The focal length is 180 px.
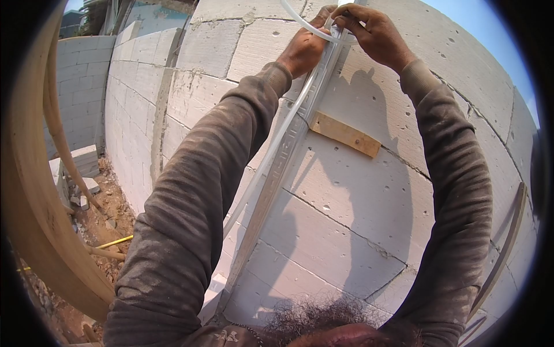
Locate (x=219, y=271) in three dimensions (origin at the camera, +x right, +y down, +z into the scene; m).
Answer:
(-0.261, 0.468, 0.743)

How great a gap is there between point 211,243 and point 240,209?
0.061 meters

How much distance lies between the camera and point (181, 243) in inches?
6.45

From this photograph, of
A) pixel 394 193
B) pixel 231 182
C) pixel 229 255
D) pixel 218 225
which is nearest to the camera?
pixel 218 225

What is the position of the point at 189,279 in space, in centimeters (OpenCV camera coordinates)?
(-9.1, 11.4, 15.2)

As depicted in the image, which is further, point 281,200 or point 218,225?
point 281,200

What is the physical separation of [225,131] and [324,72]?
0.690ft

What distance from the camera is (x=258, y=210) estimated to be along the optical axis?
0.434 metres

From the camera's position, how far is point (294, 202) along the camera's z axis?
0.444 meters

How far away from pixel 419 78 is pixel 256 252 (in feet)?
2.071

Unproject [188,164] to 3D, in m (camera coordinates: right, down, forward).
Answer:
(-0.101, -0.012, 0.195)

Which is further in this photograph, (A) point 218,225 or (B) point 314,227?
(B) point 314,227

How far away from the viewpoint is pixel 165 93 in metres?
0.625

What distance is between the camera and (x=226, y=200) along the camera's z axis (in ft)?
0.807

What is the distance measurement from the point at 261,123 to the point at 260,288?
67.0cm

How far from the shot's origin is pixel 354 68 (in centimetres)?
29.0

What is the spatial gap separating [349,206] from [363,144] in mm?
143

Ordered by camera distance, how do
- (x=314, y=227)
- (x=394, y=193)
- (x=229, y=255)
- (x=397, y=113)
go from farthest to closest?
(x=229, y=255)
(x=314, y=227)
(x=394, y=193)
(x=397, y=113)

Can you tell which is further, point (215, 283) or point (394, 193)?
point (215, 283)

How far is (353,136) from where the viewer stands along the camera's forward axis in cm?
31.7

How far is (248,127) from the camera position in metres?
0.238

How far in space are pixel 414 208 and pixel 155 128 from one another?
1.034m

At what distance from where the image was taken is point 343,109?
0.329m
